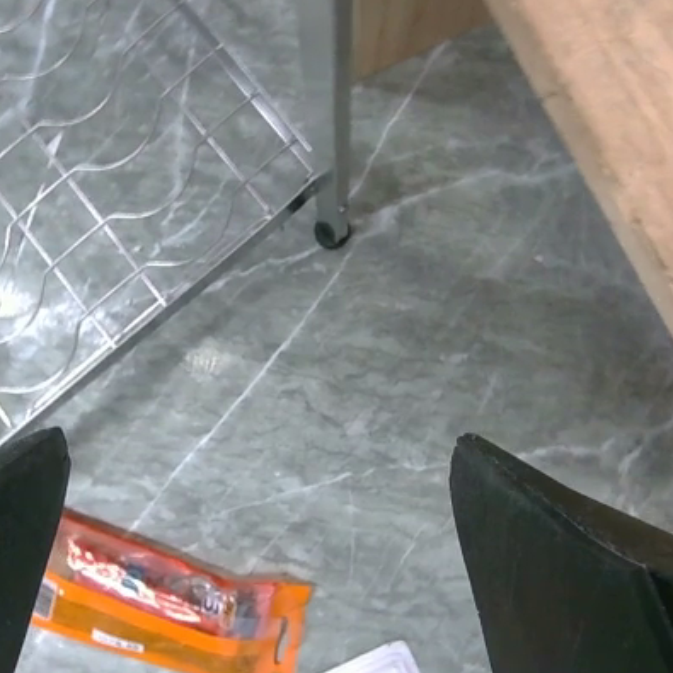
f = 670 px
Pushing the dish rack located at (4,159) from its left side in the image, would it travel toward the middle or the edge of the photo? the middle
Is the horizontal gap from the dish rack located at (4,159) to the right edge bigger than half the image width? yes
